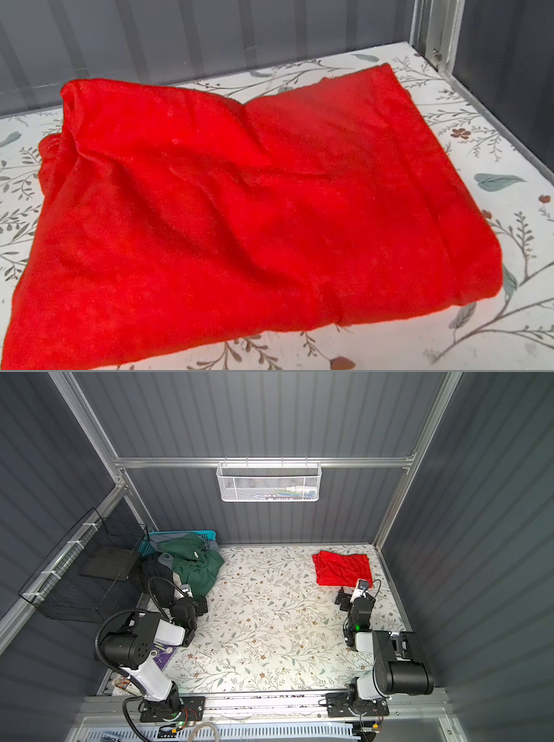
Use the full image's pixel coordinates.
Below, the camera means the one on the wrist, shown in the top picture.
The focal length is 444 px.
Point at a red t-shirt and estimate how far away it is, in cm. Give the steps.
Location: (249, 224)
Edges: (35, 235), (452, 163)
Size in pixels = √((452 - 35)² + (235 - 163)²) = 423 px
Real size ≈ 23.8 cm
Depth = focal length · real size / size in pixels = 444 · 23.8 / 423 = 25.0 cm
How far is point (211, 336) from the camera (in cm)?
21.4
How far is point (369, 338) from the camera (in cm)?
22.7
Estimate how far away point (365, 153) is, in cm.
27.1
